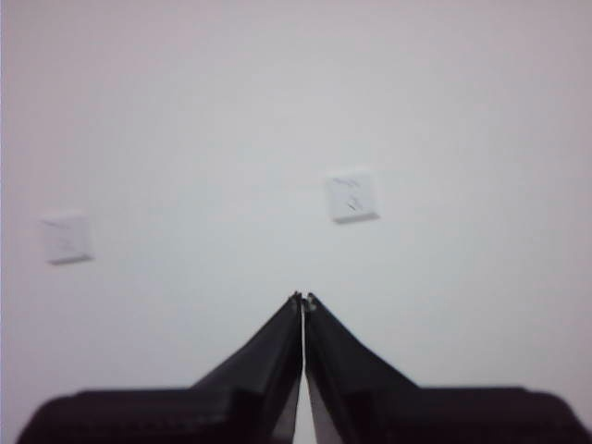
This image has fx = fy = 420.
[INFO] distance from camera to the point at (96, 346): 674 mm
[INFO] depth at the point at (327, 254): 690 mm
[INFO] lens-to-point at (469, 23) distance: 718 mm
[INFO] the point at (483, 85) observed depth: 714 mm
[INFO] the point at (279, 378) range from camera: 89 mm
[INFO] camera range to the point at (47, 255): 681 mm
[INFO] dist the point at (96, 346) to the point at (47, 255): 166 mm
